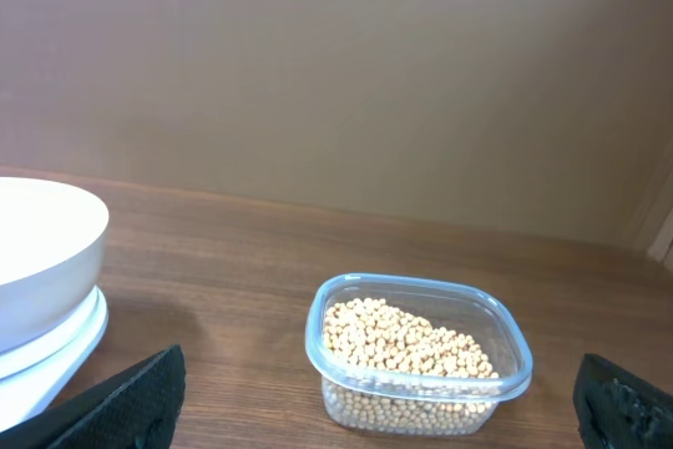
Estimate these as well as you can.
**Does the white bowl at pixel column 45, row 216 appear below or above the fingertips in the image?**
In the image, the white bowl at pixel column 45, row 216 is above the fingertips.

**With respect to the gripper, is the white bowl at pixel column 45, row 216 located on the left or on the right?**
Left, judging by the image.

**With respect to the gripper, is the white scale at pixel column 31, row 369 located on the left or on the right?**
Left, judging by the image.

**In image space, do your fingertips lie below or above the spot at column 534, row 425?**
The fingertips appear above the spot at column 534, row 425 in the photo.

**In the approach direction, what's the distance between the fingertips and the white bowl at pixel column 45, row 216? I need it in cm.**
22.5 centimetres or so.

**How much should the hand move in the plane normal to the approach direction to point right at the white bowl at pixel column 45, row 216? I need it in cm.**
Go 27.5 centimetres left and 5.9 centimetres down.

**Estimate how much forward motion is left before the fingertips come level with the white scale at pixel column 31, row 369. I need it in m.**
Estimated 0.123 metres.

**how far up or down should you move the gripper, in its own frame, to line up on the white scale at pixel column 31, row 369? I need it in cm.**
Move 12.2 centimetres down.

